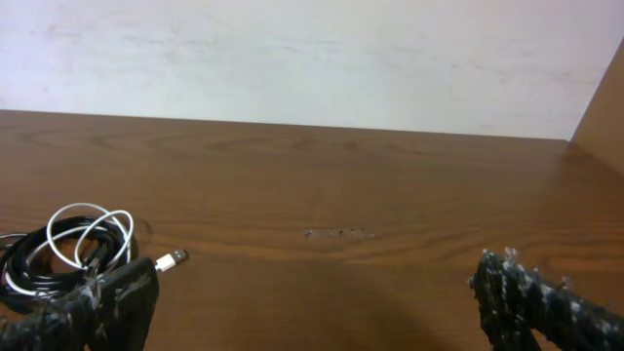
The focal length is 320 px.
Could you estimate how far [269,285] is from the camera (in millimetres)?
294

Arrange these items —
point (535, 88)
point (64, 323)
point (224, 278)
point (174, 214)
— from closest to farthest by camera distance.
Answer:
point (64, 323) → point (224, 278) → point (174, 214) → point (535, 88)

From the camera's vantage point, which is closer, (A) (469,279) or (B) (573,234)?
(A) (469,279)

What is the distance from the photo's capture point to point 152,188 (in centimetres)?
41.0

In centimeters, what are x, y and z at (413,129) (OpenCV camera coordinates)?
(20.9, -9.0, 63.0)

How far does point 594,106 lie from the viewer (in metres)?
0.60

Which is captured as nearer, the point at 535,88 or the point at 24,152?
the point at 24,152

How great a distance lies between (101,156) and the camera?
0.47m

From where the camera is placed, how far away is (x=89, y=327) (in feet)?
0.23

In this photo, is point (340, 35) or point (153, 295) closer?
point (153, 295)

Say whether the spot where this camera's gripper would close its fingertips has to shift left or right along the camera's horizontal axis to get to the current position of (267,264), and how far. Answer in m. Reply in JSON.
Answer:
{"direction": "left", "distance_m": 0.041}

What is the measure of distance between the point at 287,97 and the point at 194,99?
0.17m

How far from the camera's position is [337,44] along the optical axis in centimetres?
54.5

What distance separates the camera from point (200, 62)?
1.808 feet

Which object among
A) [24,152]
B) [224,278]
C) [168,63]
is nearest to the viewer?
[224,278]

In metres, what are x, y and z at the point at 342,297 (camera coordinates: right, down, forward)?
(0.031, 0.113, 0.288)

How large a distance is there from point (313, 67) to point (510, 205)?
0.38 meters

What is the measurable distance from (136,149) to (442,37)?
54.0cm

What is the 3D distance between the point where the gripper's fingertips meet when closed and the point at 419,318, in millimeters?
224

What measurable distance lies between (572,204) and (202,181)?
0.53 meters

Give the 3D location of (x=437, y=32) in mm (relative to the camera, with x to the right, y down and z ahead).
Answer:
(221, -244, 542)

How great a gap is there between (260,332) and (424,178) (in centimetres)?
33.3

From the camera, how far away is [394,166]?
19.88 inches

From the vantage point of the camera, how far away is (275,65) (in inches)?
21.98

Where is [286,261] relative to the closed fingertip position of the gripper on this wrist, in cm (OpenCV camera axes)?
(-2.3, 5.4, 22.5)

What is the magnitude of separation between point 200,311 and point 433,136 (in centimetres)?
52.5

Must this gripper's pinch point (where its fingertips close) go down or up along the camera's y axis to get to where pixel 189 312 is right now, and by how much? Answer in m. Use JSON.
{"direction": "down", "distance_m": 0.082}
